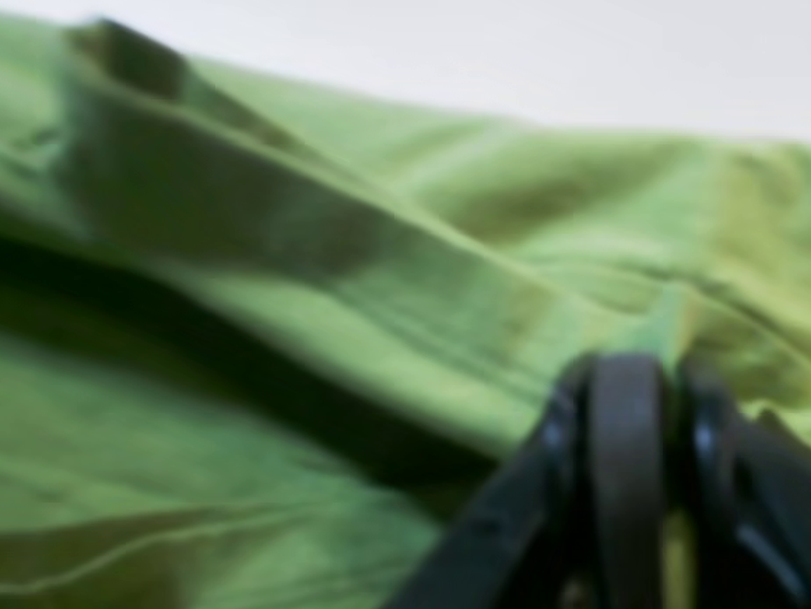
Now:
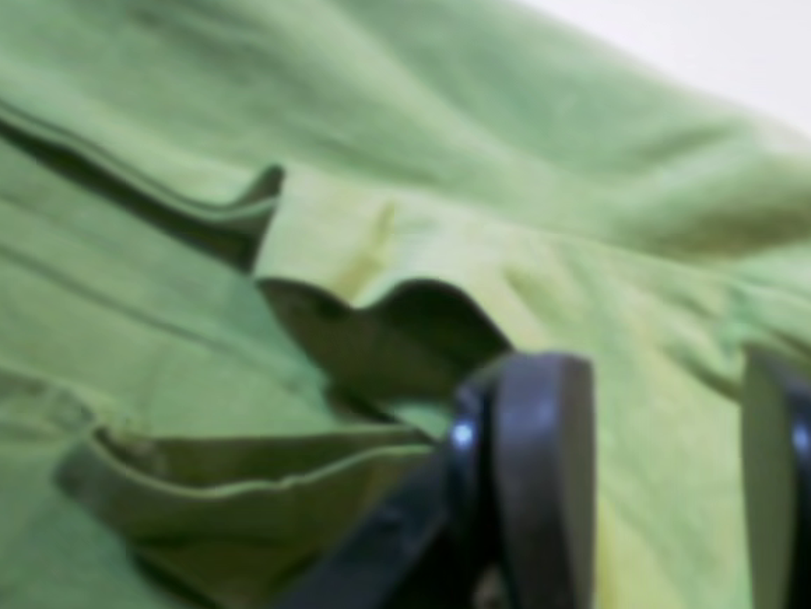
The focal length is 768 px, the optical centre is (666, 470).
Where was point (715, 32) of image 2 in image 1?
[453, 53]
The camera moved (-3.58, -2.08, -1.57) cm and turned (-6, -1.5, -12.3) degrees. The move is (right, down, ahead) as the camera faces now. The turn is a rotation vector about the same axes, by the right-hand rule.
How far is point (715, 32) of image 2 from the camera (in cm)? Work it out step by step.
Match in image 1: (453, 53)
Lens distortion: small
Without the rotation = (453, 53) rotated by (6, 1.5, 12.3) degrees = (569, -92)
Shift in x = 569 - 715 = -146 px
Pixels from centre = 569 - 666 = -97 px
Depth = (focal length × move right - pixels from centre × move ahead) / shift = (768 × (-3.58) - (-97) × (-1.57)) / (-146) = (-2749.44 - 152.29) / (-146) = -2901.73 / (-146) = 19.9 cm
